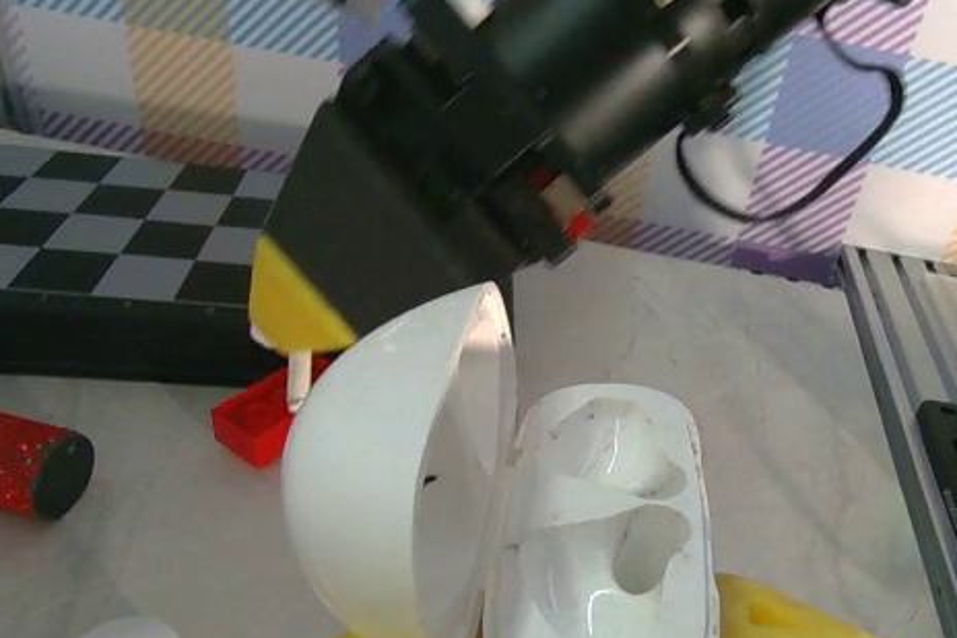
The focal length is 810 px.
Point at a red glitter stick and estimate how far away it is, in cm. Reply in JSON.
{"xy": [17, 465], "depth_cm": 32.8}
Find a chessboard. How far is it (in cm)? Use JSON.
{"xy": [100, 265], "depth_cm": 43.4}
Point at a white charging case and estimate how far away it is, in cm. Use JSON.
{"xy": [442, 517], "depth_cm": 6.7}
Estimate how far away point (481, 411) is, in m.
0.081
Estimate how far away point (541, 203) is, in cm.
19.5
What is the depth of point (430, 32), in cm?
17.6
